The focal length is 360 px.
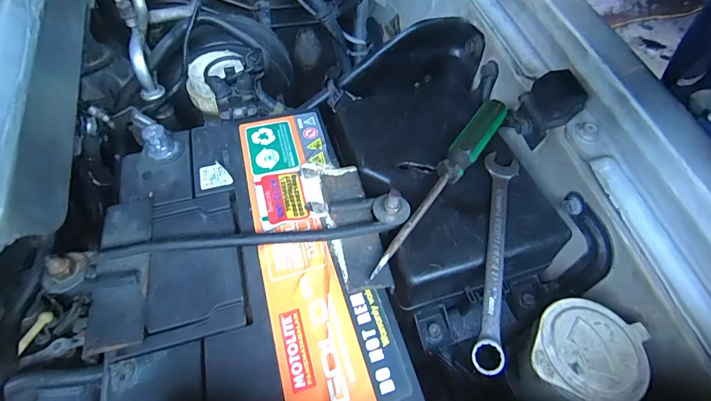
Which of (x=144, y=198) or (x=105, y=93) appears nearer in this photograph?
(x=144, y=198)

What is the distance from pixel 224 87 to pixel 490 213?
28.1cm

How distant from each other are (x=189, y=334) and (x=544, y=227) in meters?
0.233

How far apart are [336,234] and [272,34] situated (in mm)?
469

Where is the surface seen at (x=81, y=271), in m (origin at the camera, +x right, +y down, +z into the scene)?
(-0.163, 0.042, 0.217)

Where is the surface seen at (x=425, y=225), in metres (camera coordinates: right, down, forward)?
(0.048, 0.017, 0.247)

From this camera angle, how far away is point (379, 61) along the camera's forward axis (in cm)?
35.0

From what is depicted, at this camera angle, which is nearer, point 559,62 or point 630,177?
point 630,177

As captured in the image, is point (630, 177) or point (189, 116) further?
point (189, 116)

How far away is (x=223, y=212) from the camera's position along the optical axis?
10.11 inches

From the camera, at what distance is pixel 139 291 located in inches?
8.58

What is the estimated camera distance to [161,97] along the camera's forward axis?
438mm

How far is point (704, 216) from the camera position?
221mm

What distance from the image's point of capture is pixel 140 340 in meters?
0.203

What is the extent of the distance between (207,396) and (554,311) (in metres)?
0.203

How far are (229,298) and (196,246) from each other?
0.134ft

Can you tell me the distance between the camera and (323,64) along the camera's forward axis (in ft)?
2.297

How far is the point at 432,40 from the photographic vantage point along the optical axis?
1.151ft

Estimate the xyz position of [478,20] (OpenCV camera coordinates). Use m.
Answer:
(0.113, -0.165, 0.334)

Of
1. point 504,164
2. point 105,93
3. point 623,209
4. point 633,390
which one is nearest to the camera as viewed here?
point 633,390

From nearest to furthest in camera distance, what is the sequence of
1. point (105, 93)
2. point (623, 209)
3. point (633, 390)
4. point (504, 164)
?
1. point (633, 390)
2. point (623, 209)
3. point (504, 164)
4. point (105, 93)

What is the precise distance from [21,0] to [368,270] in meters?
0.310

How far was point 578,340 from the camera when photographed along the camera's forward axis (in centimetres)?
21.0
